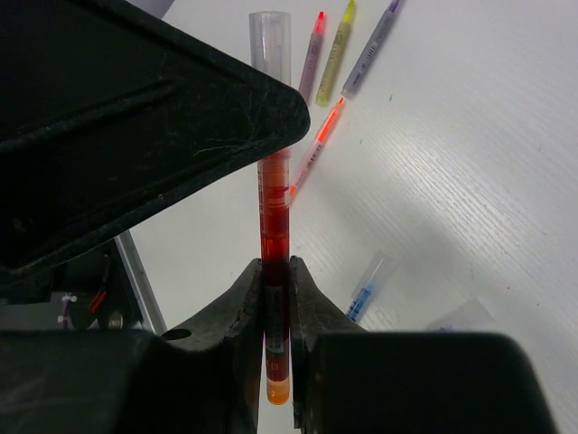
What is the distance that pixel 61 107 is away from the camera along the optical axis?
0.076m

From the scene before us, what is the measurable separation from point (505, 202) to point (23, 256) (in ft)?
0.867

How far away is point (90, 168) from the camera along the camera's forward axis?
8.1 centimetres

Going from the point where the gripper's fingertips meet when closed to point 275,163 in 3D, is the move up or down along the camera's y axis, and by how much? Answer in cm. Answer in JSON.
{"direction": "up", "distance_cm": 3.6}

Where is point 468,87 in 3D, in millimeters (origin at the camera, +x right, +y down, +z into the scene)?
(135, -100, 268)

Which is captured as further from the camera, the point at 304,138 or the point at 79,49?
the point at 304,138

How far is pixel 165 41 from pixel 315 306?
73mm

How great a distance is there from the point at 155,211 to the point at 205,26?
0.457m

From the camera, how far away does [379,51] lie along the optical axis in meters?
0.315

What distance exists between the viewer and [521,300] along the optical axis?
228 millimetres

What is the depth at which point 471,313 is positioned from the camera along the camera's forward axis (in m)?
0.242

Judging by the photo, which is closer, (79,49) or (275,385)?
(79,49)

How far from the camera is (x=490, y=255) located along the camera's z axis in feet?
0.793

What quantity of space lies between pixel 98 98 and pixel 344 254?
0.246 m

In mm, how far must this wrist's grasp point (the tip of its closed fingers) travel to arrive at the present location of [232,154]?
67

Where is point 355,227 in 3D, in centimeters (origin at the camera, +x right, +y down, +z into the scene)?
(5.4, 0.7, 30.0)

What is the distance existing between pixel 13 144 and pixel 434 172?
0.855 ft

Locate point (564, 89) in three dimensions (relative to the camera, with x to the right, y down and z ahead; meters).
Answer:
(0.182, -0.087, 0.234)

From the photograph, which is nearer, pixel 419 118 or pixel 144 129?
pixel 144 129

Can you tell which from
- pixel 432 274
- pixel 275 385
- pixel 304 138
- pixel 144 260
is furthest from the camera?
pixel 144 260

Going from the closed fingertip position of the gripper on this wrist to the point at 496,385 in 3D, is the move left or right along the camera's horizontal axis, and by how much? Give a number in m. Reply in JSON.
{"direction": "right", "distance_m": 0.023}

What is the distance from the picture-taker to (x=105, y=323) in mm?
459

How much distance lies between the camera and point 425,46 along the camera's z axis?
29.2 cm

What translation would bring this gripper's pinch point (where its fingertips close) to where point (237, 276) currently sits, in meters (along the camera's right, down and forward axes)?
(-0.049, 0.038, 0.214)

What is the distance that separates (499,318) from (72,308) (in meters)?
0.533

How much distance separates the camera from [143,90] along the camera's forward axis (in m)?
0.082

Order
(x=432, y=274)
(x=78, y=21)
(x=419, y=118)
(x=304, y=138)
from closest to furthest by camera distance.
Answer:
(x=78, y=21) < (x=432, y=274) < (x=419, y=118) < (x=304, y=138)
